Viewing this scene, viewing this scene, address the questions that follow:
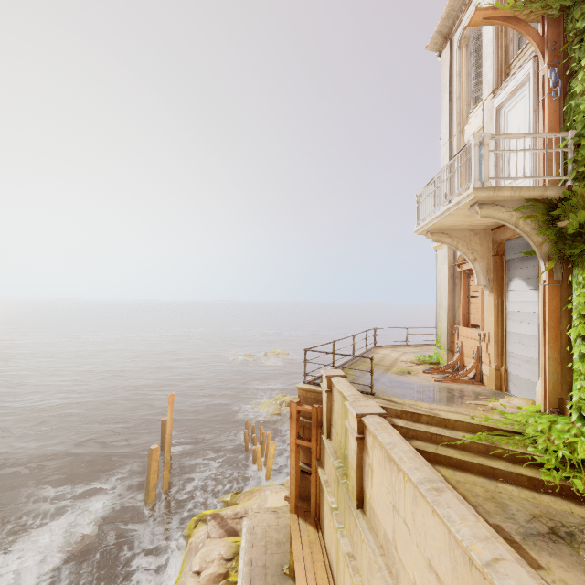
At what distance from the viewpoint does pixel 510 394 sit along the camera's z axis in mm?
7781

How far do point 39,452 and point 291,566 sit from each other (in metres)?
23.0

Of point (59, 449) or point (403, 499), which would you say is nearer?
point (403, 499)

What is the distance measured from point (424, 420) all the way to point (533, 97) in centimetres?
788

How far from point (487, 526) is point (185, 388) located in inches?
1527

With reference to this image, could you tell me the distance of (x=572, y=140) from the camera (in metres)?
5.73

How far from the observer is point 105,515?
14.8m

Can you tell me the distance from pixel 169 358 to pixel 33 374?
18.8 meters

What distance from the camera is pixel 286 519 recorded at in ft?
32.9

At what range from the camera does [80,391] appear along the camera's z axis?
34.8 meters

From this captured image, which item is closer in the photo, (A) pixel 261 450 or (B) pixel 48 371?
(A) pixel 261 450

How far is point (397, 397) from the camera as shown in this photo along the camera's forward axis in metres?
7.54

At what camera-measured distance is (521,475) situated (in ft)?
15.9

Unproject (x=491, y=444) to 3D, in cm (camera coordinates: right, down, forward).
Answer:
(369, 282, 543)

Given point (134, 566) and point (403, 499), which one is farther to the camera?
point (134, 566)

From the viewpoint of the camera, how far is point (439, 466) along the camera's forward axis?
5363mm

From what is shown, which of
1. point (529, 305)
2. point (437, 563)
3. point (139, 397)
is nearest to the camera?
point (437, 563)

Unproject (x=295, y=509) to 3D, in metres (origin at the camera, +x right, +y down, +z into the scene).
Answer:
(0.09, 5.93, 8.00)

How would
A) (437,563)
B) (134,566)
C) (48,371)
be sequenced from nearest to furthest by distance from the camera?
(437,563) < (134,566) < (48,371)

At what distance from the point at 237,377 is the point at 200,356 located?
56.9 feet

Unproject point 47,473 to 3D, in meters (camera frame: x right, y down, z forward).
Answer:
(-15.60, 11.57, 18.66)

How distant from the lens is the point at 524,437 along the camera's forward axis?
5.38 meters

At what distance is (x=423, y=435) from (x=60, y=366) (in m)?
58.2
